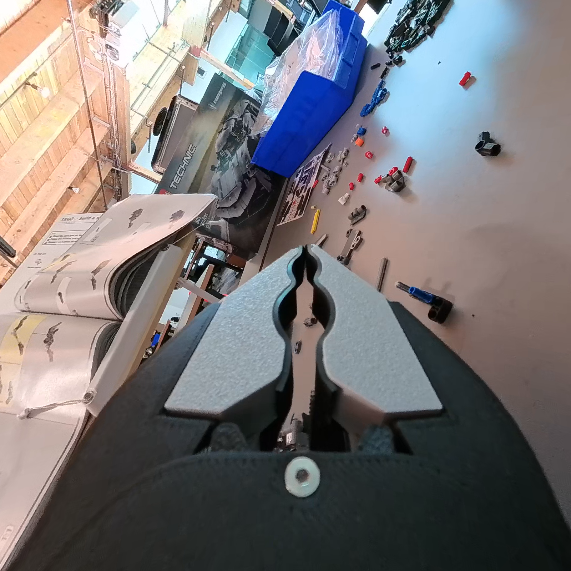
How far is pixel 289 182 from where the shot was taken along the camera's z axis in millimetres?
716

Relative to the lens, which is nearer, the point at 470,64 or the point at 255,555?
the point at 255,555

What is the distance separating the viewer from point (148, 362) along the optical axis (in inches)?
3.08

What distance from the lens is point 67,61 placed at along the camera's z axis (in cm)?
434.8

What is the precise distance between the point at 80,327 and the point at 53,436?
0.366 ft

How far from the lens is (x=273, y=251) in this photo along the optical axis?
0.60 m

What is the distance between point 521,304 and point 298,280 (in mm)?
113

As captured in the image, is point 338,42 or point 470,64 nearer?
point 470,64

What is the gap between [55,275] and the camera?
39.7cm

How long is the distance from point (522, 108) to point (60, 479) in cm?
27.7

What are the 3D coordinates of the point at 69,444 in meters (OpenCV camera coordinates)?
(-0.212, 0.157, 0.307)

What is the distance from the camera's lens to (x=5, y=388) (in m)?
0.36

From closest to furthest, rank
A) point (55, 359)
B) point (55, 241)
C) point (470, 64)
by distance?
point (470, 64)
point (55, 359)
point (55, 241)

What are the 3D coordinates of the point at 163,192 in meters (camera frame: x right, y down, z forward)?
(-0.267, -0.210, 0.655)

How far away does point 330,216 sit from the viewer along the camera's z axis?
39.7 centimetres

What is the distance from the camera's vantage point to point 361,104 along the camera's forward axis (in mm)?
462

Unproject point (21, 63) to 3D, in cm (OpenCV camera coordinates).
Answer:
(-284.4, -242.5, 327.7)

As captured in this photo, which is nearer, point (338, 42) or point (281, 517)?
point (281, 517)

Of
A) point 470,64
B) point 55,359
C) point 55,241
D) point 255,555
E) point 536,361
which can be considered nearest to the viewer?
point 255,555

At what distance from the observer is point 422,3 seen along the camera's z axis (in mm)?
385

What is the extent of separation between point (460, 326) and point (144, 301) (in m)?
0.34

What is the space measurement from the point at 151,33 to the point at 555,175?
6.95 metres

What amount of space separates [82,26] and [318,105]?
521.8 centimetres
